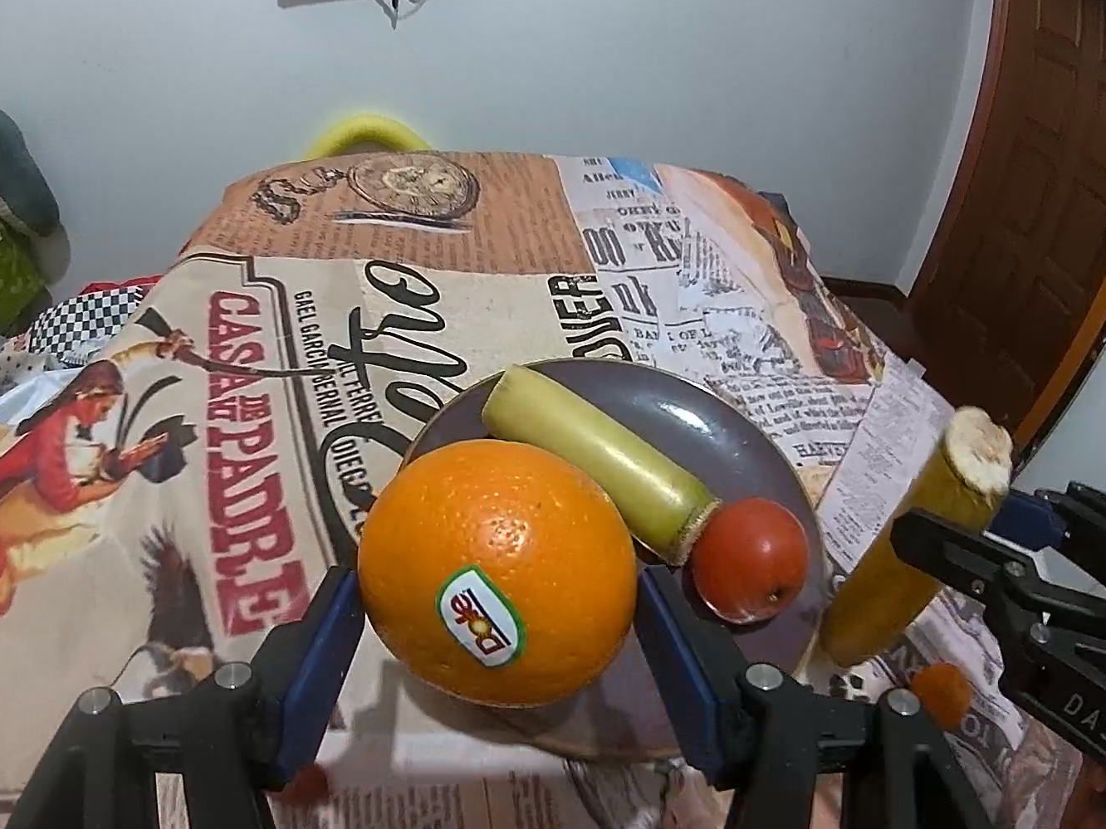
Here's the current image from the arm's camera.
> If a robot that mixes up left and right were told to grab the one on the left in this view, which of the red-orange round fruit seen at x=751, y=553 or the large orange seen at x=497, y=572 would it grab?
the red-orange round fruit
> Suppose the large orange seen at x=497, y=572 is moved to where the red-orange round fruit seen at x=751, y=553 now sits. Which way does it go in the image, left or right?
right
